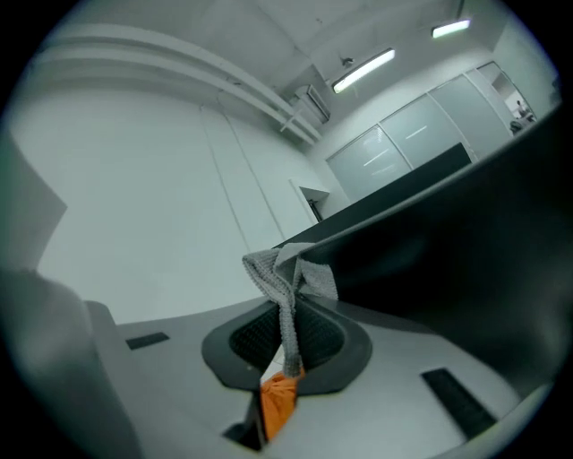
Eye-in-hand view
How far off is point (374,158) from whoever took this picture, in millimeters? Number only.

1921

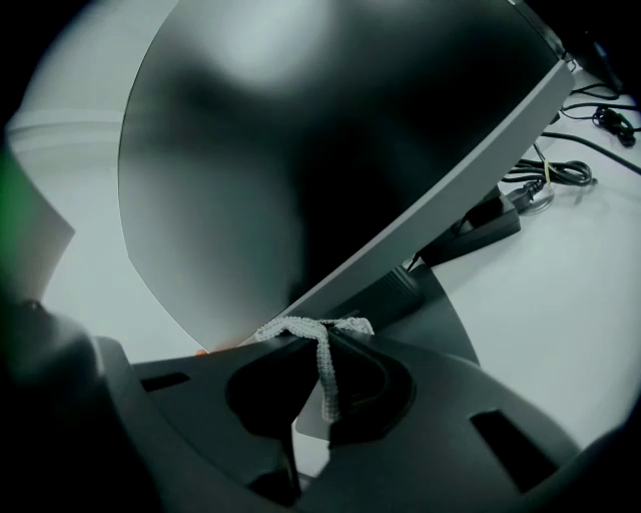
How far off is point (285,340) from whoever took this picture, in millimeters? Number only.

81

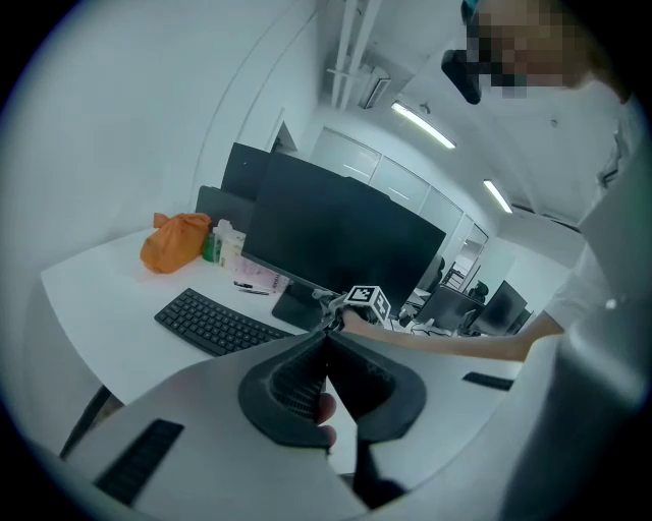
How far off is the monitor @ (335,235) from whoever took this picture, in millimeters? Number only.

408

